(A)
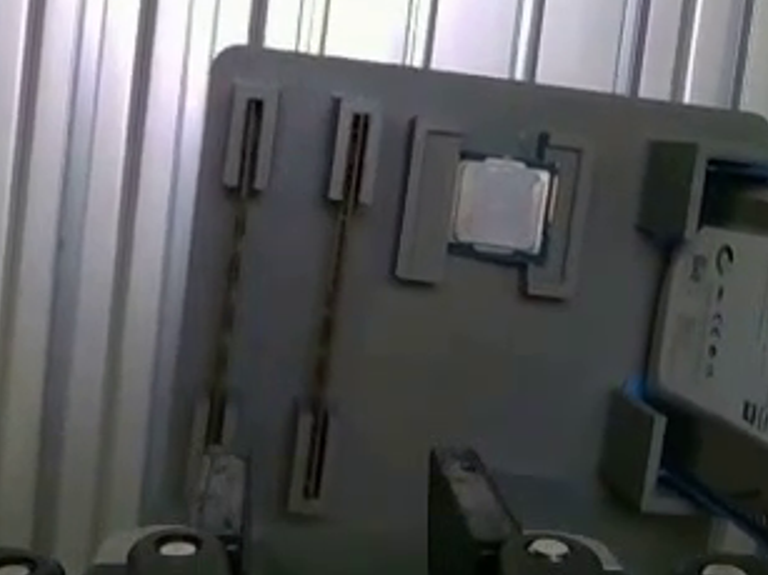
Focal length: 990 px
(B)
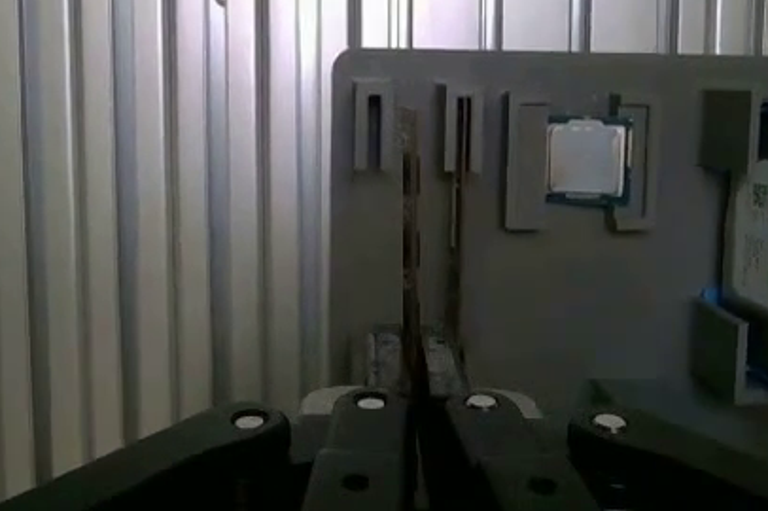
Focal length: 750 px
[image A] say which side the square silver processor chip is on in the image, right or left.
Right.
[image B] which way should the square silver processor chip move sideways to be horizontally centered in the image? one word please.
Left.
